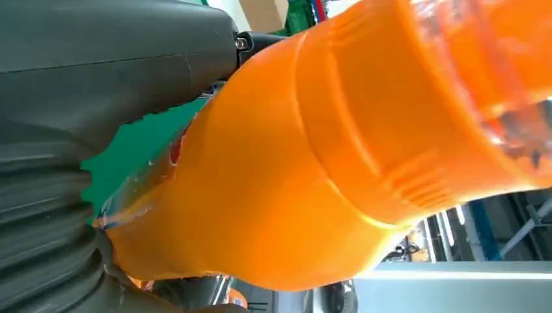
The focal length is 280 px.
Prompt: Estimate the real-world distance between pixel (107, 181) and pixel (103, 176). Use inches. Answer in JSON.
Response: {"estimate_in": 0.4}

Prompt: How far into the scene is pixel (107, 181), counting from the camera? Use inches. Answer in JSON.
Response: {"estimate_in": 16.8}

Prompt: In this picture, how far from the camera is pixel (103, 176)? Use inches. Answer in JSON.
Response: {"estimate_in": 16.6}

